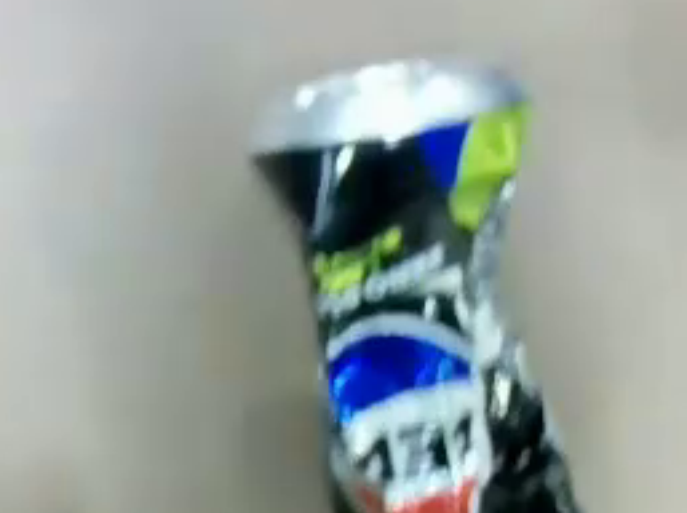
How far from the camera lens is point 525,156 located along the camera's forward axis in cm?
20.4

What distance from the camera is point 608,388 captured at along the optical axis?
0.215m

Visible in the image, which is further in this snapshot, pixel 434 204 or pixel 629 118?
pixel 629 118

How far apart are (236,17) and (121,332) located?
66 millimetres

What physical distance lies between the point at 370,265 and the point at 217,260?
50 millimetres

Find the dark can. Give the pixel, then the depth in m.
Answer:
(431, 420), 0.157 m

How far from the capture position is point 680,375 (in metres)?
0.219

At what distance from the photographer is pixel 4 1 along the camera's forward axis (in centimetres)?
17.7

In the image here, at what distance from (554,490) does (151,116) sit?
102 millimetres

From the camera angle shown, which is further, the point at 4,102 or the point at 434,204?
the point at 4,102

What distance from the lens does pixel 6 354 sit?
0.186 m

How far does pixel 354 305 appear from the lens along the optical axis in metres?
0.154

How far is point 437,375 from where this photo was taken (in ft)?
0.513

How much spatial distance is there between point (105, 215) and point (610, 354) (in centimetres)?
11.4

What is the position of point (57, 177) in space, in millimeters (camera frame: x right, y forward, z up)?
(-55, 184, 16)

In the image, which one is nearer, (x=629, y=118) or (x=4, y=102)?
(x=4, y=102)

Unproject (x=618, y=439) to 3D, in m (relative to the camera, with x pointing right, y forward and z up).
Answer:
(0.064, 0.218, -0.041)

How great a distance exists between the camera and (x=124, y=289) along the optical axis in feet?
0.621
